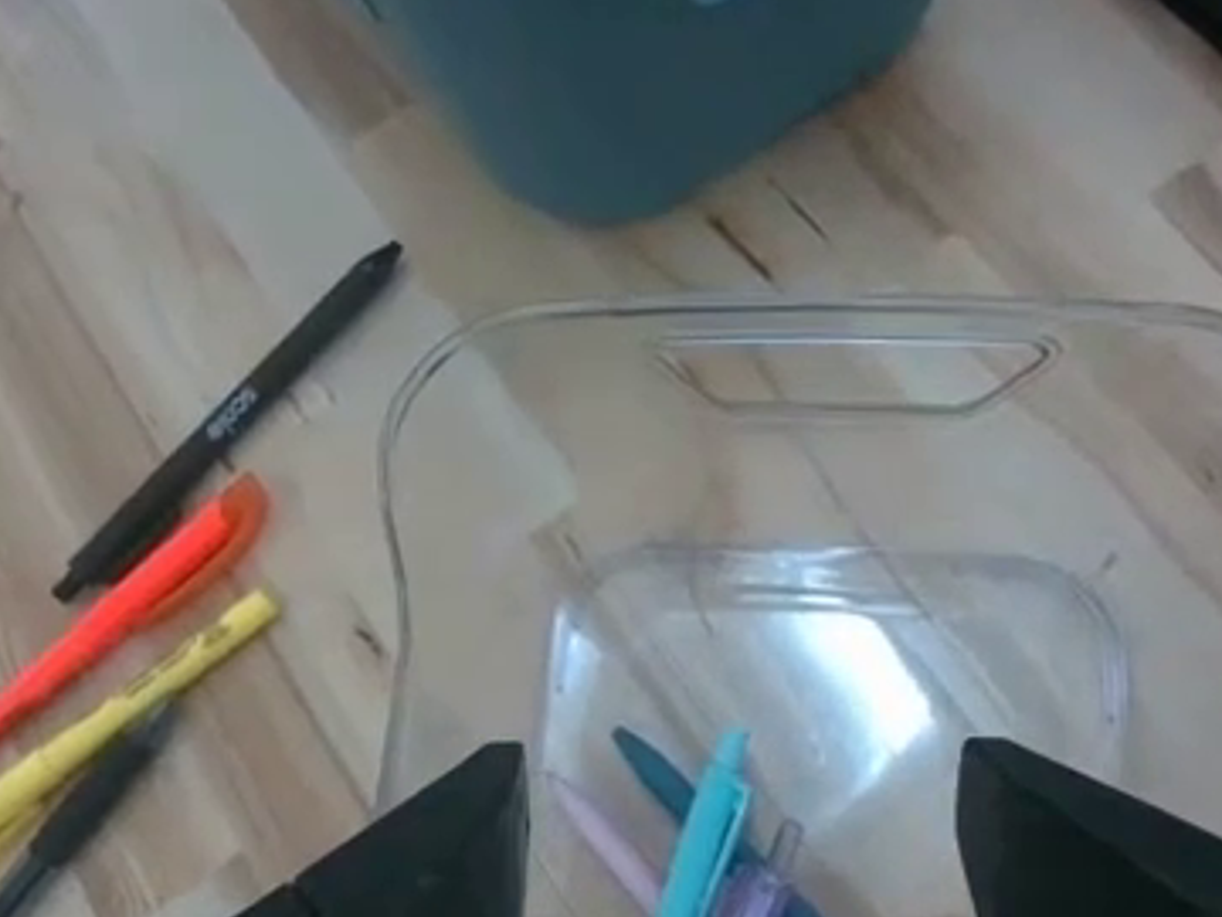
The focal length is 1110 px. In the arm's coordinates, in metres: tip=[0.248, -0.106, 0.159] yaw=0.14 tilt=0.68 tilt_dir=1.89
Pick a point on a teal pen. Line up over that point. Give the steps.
Teal pen: at (707, 843)
Spot straight below the gripper: (779, 871)
Error right in the picture ≈ -0.016 m
Error up in the picture ≈ 0.006 m
Picture right, in the arm's axes = (cos(yaw), sin(yaw)) = (cos(0.14), sin(0.14)) = (0.990, 0.140)
Picture up, in the arm's axes = (-sin(yaw), cos(yaw)) = (-0.140, 0.990)
Move = error right · picture right + error up · picture up = -0.016 · (0.990, 0.140) + 0.006 · (-0.140, 0.990) = (-0.017, 0.004) m
New position = tip + move = (0.248, -0.106) + (-0.017, 0.004) = (0.231, -0.102) m
Distance to move = √((-0.017)² + 0.004²) = 0.017 m
Lined up before the move (within 0.02 m)? 0.017 < 0.02, so yes
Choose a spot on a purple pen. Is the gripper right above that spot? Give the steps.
Purple pen: at (758, 894)
Spot straight below the gripper: (779, 871)
Error right in the picture ≈ -0.005 m
Error up in the picture ≈ -0.005 m
Picture right, in the arm's axes = (cos(yaw), sin(yaw)) = (cos(0.14), sin(0.14)) = (0.990, 0.140)
Picture up, in the arm's axes = (-sin(yaw), cos(yaw)) = (-0.140, 0.990)
Move = error right · picture right + error up · picture up = -0.005 · (0.990, 0.140) + (-0.005) · (-0.140, 0.990) = (-0.004, -0.006) m
New position = tip + move = (0.248, -0.106) + (-0.004, -0.006) = (0.244, -0.112) m
Distance to move = √((-0.004)² + (-0.006)²) = 0.007 m
Lined up (within 0.02 m)? 0.007 < 0.02, so yes
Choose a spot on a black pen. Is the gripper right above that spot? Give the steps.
Black pen: at (147, 514)
Spot straight below the gripper: (779, 871)
Error right in the picture ≈ -0.182 m
Error up in the picture ≈ 0.103 m
Picture right, in the arm's axes = (cos(yaw), sin(yaw)) = (cos(0.14), sin(0.14)) = (0.990, 0.140)
Picture up, in the arm's axes = (-sin(yaw), cos(yaw)) = (-0.140, 0.990)
Move = error right · picture right + error up · picture up = -0.182 · (0.990, 0.140) + 0.103 · (-0.140, 0.990) = (-0.195, 0.076) m
New position = tip + move = (0.248, -0.106) + (-0.195, 0.076) = (0.053, -0.030) m
Distance to move = √((-0.195)² + 0.076²) = 0.209 m
Lined up (within 0.02 m)? 0.209 ≥ 0.02, so no
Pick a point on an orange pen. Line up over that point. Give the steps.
Orange pen: at (215, 534)
Spot straight below the gripper: (779, 871)
Error right in the picture ≈ -0.158 m
Error up in the picture ≈ 0.095 m
Picture right, in the arm's axes = (cos(yaw), sin(yaw)) = (cos(0.14), sin(0.14)) = (0.990, 0.140)
Picture up, in the arm's axes = (-sin(yaw), cos(yaw)) = (-0.140, 0.990)
Move = error right · picture right + error up · picture up = -0.158 · (0.990, 0.140) + 0.095 · (-0.140, 0.990) = (-0.170, 0.072) m
New position = tip + move = (0.248, -0.106) + (-0.170, 0.072) = (0.078, -0.034) m
Distance to move = √((-0.170)² + 0.072²) = 0.185 m
Lined up before the move (within 0.02 m)? 0.185 ≥ 0.02, so no
